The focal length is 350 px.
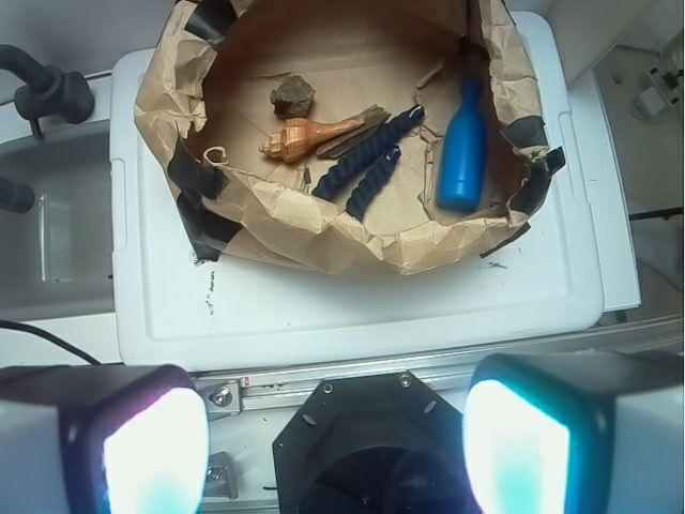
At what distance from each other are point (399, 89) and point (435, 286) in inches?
6.84

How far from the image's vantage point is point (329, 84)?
30.8cm

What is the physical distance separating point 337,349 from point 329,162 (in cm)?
15.6

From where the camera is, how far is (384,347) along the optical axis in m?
0.29

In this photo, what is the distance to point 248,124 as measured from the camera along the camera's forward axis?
30.4 centimetres

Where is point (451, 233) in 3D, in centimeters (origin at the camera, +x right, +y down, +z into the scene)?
(7.2, -1.6, 20.2)

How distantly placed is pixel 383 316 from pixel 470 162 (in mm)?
140

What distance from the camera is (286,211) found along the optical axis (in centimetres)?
19.4

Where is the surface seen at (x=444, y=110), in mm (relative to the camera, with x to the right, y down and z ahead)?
(102, -129, 296)

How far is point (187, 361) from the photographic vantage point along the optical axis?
0.29 m

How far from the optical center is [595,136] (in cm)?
30.6

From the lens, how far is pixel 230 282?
29.7 cm

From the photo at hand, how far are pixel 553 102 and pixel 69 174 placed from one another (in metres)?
0.46

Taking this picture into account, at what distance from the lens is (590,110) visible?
0.31 m

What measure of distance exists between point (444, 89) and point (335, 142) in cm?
10.8

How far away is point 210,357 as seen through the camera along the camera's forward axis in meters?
0.29

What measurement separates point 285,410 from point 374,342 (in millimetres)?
93

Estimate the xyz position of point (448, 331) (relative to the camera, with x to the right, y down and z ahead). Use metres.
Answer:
(0.102, 0.057, 0.290)
